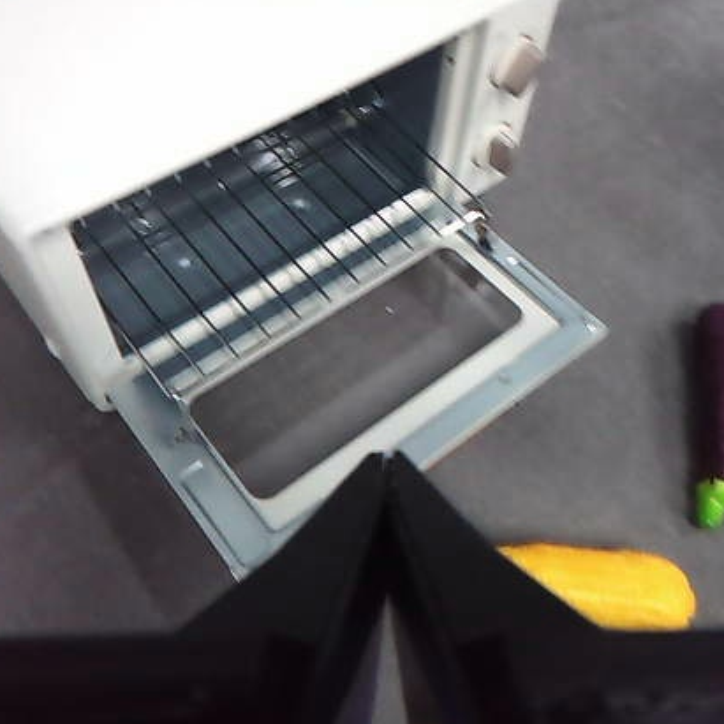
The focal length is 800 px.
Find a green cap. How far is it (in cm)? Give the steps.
Pixel: (717, 494)
Edges: (719, 480), (719, 525)
Size in pixels = 525 − 480 = 45 px
Actual size ≈ 2.9 cm
Distance = focal length × actual size ÷ size in pixels = 800 × 2.9 ÷ 45 = 51.6 cm
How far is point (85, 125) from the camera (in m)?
0.400
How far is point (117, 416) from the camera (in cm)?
54.0
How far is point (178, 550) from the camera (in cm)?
49.1
